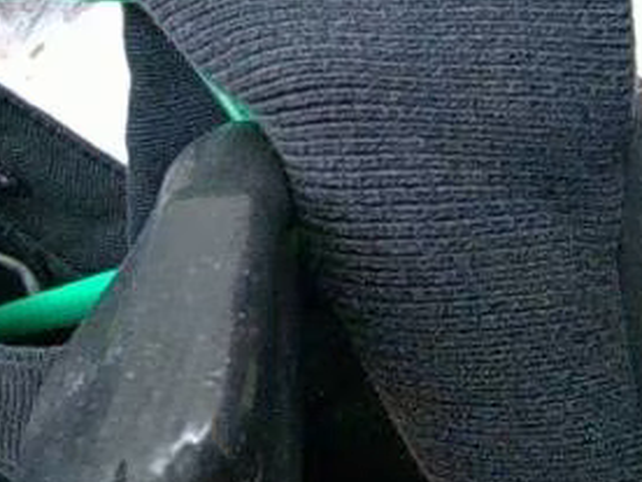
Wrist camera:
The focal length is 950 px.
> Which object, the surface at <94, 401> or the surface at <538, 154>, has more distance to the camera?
the surface at <538, 154>
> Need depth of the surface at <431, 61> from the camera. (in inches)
3.2 inches
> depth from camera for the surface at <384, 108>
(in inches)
3.2 inches
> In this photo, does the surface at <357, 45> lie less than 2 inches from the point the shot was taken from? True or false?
false
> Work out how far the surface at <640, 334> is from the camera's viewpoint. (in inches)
3.2 inches
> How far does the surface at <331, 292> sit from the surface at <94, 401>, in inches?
1.2 inches
